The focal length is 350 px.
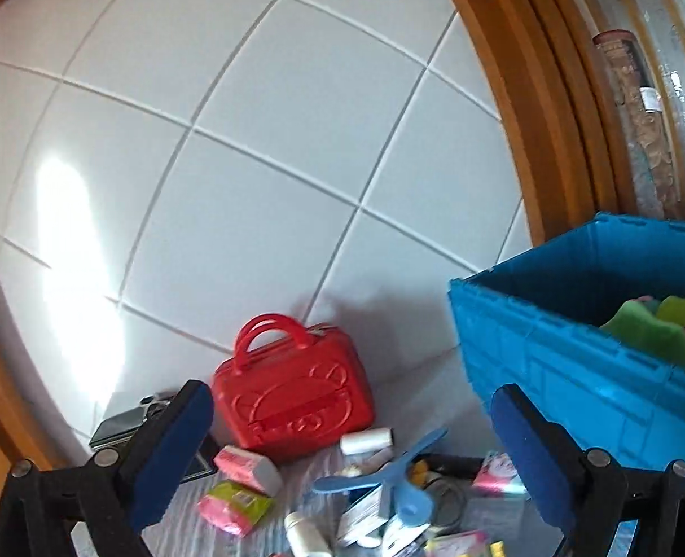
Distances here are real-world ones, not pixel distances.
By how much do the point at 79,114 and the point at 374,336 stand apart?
917mm

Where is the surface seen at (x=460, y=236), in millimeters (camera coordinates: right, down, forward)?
(304, -108, 855)

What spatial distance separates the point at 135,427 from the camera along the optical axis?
0.631m

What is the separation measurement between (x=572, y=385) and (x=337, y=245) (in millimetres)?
586

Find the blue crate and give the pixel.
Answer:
(605,412)

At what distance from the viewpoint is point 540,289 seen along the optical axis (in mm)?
556

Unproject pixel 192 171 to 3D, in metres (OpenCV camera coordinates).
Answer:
(-0.324, -0.232, 0.675)

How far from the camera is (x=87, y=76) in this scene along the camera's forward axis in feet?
1.819

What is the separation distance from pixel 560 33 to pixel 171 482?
118.9cm

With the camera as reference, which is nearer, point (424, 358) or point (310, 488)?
point (310, 488)

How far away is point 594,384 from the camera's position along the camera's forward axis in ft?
0.813

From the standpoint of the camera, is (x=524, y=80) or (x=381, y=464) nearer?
(x=381, y=464)

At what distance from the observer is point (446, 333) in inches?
35.25

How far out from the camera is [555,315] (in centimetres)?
31.2

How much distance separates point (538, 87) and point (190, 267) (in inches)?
38.18

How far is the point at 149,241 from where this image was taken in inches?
26.64

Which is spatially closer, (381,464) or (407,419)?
(381,464)

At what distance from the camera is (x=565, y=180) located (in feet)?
2.519

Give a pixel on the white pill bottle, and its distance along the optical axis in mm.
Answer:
[307,539], 407 mm
